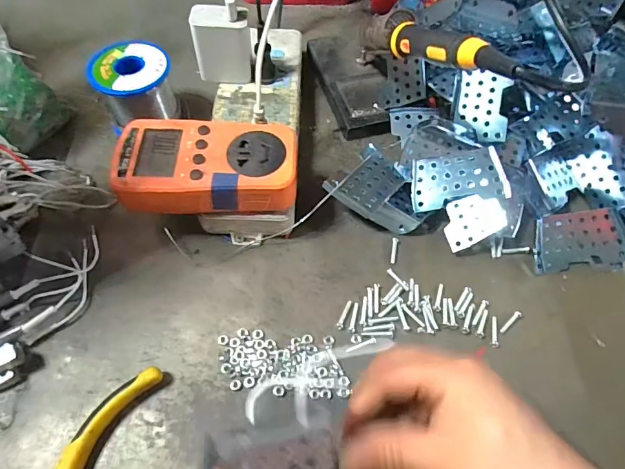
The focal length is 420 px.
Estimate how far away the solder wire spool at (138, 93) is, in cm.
37.5
